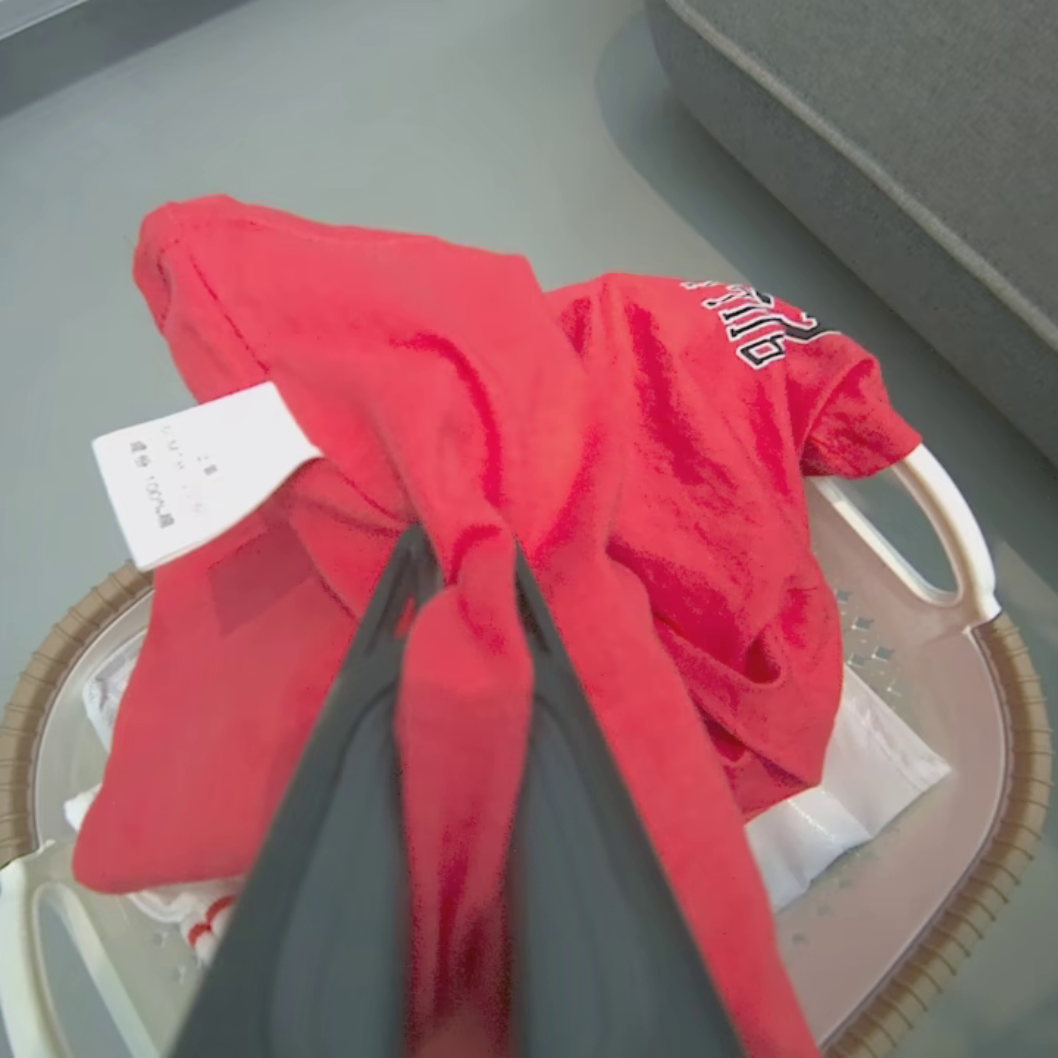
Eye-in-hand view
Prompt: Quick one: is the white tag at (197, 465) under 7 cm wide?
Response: yes

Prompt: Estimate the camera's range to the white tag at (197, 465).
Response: It's about 4.6 in away.

